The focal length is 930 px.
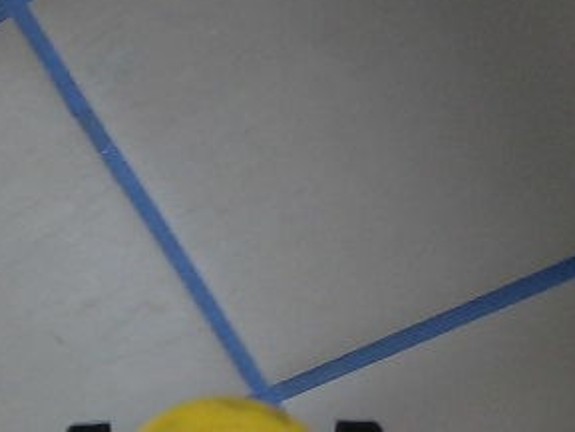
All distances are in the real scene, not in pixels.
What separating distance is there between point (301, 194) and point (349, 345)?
8.4 centimetres

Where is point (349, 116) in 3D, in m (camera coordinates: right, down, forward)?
(0.028, -0.046, 0.430)

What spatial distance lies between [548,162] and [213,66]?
15.5 centimetres

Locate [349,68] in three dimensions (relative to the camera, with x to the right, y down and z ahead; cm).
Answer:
(2.8, -6.6, 42.1)

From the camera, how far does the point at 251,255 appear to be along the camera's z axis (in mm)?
463

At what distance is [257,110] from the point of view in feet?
1.419

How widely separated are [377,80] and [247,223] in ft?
0.309

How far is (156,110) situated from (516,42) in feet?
0.536

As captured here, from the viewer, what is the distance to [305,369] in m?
0.485

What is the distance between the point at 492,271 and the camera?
0.455 meters

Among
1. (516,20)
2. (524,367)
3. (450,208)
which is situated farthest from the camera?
(524,367)

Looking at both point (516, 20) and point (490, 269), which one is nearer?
point (516, 20)

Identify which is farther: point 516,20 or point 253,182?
point 253,182

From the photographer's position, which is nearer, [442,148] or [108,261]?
[442,148]

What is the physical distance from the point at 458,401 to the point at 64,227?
215 mm

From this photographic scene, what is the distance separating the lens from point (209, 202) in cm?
45.3

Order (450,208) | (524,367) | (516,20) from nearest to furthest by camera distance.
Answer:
(516,20), (450,208), (524,367)

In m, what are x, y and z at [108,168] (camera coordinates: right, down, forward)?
(-0.088, -0.023, 0.450)

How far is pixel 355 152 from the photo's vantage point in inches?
17.20

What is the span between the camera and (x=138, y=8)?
1.370 feet

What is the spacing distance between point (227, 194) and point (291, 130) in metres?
0.045

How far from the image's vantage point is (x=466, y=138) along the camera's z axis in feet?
1.411

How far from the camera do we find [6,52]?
0.431 m
